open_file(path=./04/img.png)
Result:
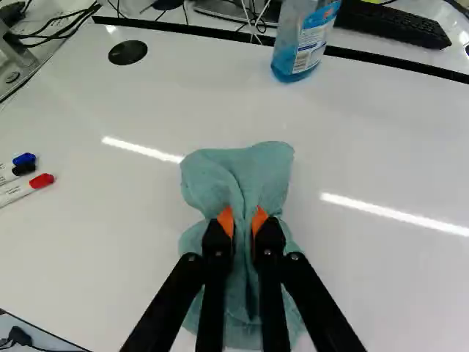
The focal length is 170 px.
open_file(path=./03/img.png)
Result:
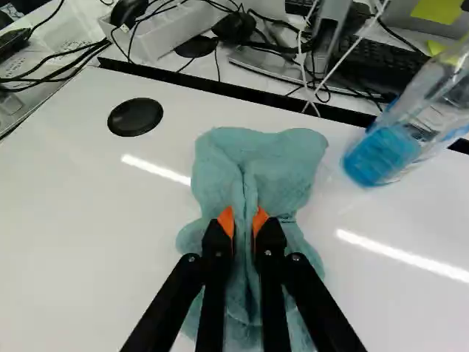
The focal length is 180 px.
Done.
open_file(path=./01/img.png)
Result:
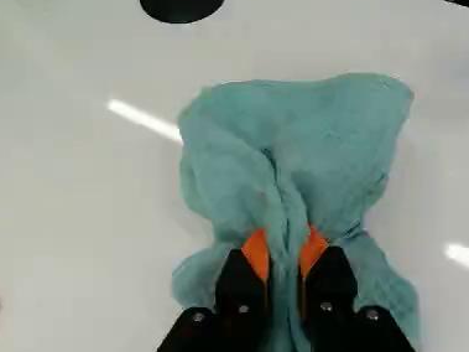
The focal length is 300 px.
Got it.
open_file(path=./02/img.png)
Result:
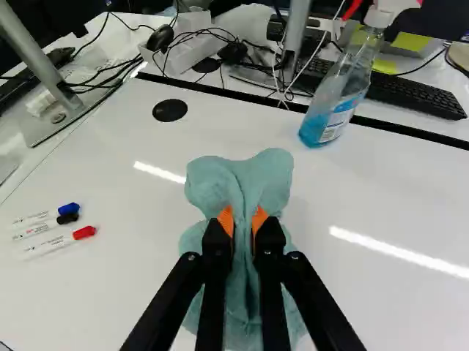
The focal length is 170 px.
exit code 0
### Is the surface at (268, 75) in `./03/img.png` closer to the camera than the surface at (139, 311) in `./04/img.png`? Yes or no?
no

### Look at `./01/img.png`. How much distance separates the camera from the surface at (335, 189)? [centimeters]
around 15.7 cm

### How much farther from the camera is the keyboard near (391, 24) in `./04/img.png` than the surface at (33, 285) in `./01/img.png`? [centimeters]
16.8 cm

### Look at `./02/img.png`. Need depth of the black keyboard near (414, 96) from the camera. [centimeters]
around 43.5 cm

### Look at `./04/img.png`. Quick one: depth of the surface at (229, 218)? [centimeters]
around 14.0 cm

